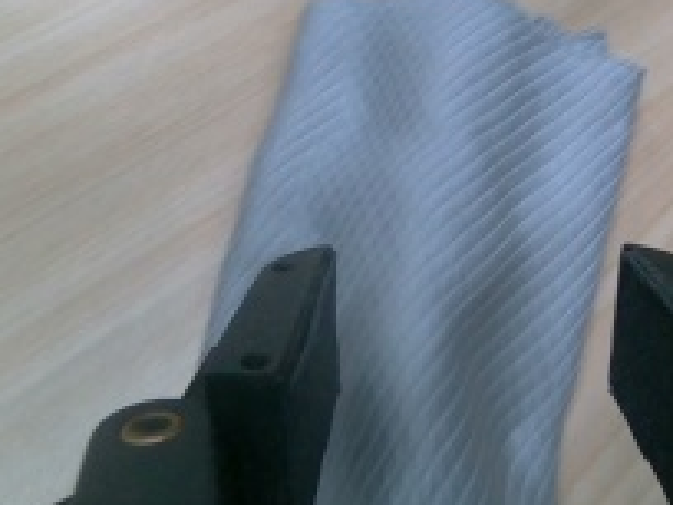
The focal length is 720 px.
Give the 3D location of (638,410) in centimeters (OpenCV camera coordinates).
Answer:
(3.8, 2.0, 8.7)

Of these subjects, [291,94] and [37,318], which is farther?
[291,94]

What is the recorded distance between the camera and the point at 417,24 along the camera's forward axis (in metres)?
0.166

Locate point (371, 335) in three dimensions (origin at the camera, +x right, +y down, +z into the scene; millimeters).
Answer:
(7, 15, 131)

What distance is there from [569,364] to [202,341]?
2.83 inches

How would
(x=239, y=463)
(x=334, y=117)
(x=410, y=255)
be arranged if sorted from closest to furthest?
(x=239, y=463), (x=410, y=255), (x=334, y=117)

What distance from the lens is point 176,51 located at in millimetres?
170

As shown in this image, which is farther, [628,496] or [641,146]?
[641,146]

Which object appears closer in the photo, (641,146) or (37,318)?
(37,318)

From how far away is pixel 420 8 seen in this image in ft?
0.555

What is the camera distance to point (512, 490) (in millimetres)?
126

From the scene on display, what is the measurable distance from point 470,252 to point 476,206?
11mm

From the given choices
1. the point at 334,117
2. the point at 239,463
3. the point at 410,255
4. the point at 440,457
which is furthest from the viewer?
the point at 334,117

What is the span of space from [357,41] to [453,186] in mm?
47

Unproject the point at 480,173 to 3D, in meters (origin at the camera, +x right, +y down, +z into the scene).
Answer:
(0.030, -0.017, 0.149)

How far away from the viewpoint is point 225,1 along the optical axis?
17.8cm

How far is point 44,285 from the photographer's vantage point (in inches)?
5.57

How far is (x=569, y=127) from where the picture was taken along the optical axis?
162mm

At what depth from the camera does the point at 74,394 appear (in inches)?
5.22

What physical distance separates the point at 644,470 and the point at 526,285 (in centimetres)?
4.3

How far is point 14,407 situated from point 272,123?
0.248ft

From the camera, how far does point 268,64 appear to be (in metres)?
0.170

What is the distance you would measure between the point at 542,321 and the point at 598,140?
0.050 meters
